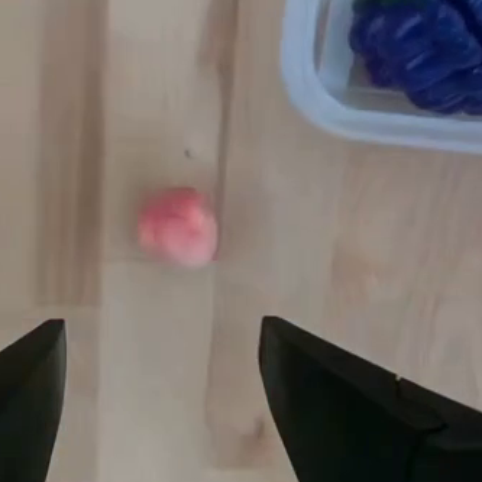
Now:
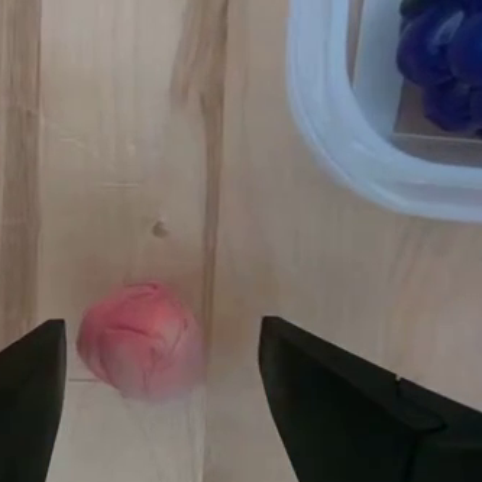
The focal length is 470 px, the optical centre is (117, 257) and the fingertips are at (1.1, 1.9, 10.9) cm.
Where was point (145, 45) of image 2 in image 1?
[180, 27]
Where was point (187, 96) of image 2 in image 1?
[208, 60]
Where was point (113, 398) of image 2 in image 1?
[158, 269]
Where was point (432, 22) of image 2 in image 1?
[369, 18]
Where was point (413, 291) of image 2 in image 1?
[356, 195]
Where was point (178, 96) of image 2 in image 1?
[202, 60]
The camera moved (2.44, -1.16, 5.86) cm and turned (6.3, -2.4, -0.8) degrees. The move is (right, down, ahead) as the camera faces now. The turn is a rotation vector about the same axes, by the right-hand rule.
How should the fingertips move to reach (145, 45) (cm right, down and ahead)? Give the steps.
Same point in image 1: (180, 27)
Lens distortion: small
With the camera's turn undone = (180, 27) rotated by (-6.3, 2.4, 0.8) degrees = (200, 88)
Parallax in x = 200 - 145 = 55 px
Pixels from centre = 200 - 117 = 83 px
Depth = (focal length * move right - pixels from centre * move ahead) / parallax = (470 * 2.44 - 83 * 5.86) / 55 = (1146.8 - 486.38) / 55 = 660.42 / 55 = 12.0 cm
Right of the camera = (x - centre x) * depth / focal length = (145 - 117) * 12.0 / 470 = 0.7 cm
Down from the camera = (y - centre y) * depth / focal length = (45 - 257) * 12.0 / 470 = -5.4 cm
From the fingertips = (right, down, depth) - fingertips = (0.7, -5.4, 12.0) - (1.1, 1.9, 10.9) = (-0.4, -7.3, 1.1) cm
Between the fingers? no
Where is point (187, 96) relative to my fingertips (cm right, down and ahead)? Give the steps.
Same point in image 1: (208, 60)
Lens distortion: small
With the camera's turn undone = (208, 60) rotated by (-6.3, 2.4, 0.8) degrees = (227, 118)
Parallax in x = 227 - 187 = 40 px
Pixels from centre = 227 - 117 = 110 px
Depth = (focal length * move right - pixels from centre * move ahead) / parallax = (470 * 2.44 - 110 * 5.86) / 40 = (1146.8 - 644.6) / 40 = 502.2 / 40 = 12.6 cm
Right of the camera = (x - centre x) * depth / focal length = (187 - 117) * 12.6 / 470 = 1.9 cm
Down from the camera = (y - centre y) * depth / focal length = (96 - 257) * 12.6 / 470 = -4.3 cm
From the fingertips = (right, down, depth) - fingertips = (1.9, -4.3, 12.6) - (1.1, 1.9, 10.9) = (0.8, -6.2, 1.7) cm
Between the fingers? no
